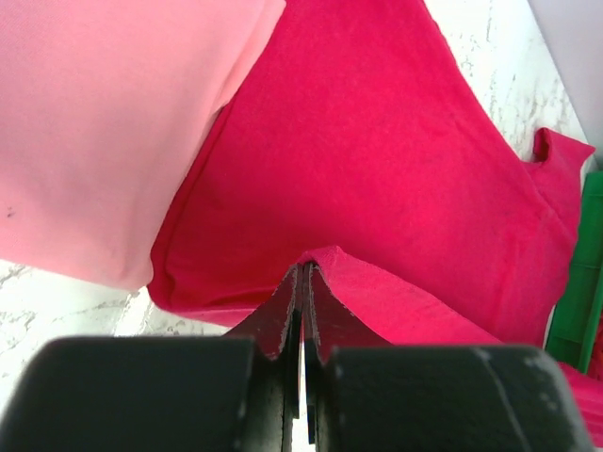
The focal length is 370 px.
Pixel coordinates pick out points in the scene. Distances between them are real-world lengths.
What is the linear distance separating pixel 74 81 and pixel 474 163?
35.6cm

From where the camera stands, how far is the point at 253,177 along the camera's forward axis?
0.753ft

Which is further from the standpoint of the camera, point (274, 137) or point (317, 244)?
point (317, 244)

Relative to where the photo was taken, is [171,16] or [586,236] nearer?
[171,16]

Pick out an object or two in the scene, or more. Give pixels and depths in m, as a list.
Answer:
- cloth (377, 169): 0.299 m

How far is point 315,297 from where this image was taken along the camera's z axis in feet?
0.349

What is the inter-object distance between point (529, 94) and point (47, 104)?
51.5 centimetres

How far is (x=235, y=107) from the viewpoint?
216 mm

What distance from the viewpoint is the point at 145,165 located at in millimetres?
169

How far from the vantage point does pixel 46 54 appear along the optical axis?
0.141 meters

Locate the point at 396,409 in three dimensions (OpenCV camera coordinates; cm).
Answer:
(0.7, 1.5, 3.0)

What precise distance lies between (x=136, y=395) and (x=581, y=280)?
737 millimetres

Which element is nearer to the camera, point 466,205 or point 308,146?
point 308,146

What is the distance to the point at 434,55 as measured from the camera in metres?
0.305

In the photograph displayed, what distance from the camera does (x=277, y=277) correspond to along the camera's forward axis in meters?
0.247

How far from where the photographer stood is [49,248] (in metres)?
0.147

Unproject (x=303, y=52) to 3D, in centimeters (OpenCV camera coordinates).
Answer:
(-0.2, -11.5, 24.2)

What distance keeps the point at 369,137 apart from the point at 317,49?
77 mm
